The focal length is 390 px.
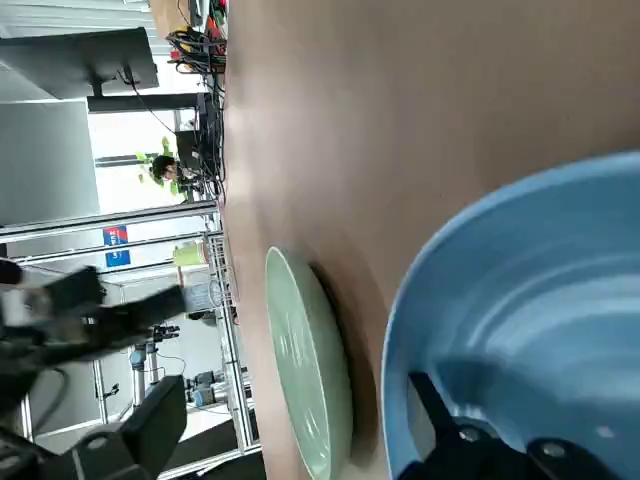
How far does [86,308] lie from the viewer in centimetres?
36.8

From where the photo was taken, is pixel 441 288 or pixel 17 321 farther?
pixel 17 321

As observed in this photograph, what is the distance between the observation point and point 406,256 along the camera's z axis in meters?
0.17

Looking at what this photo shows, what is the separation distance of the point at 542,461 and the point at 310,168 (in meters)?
0.24

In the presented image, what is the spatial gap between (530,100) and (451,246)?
4.3 centimetres

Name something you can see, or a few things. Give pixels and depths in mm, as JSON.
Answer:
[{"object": "blue plate", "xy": [520, 321], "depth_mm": 113}]

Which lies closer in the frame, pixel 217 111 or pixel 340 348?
pixel 340 348

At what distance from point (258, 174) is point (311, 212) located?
24.7 centimetres

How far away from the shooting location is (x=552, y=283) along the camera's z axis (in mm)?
100

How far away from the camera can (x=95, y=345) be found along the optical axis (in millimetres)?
379

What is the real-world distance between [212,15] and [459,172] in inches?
30.60

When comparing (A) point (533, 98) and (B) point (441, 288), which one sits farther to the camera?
(B) point (441, 288)

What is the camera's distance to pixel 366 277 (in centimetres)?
22.3

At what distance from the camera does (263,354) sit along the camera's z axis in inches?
32.77

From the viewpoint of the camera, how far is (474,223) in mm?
100

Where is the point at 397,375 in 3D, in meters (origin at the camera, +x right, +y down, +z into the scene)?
(0.028, 0.049, 0.141)

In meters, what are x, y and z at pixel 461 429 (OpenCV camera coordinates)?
(0.036, 0.049, 0.099)

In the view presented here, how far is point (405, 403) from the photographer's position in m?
0.14
